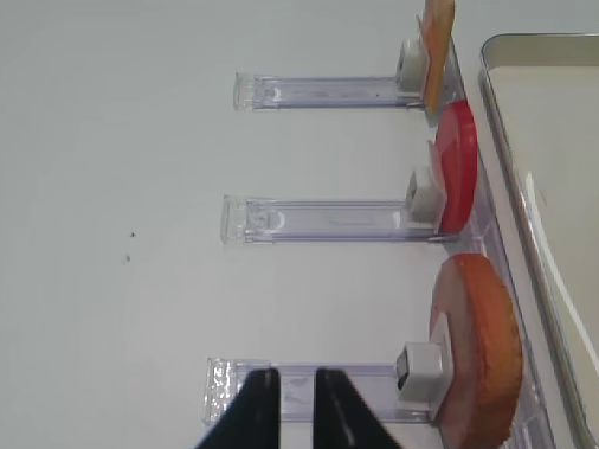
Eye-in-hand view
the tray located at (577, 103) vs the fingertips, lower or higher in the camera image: higher
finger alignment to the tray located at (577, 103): 22.8 cm right / 1.5 cm up
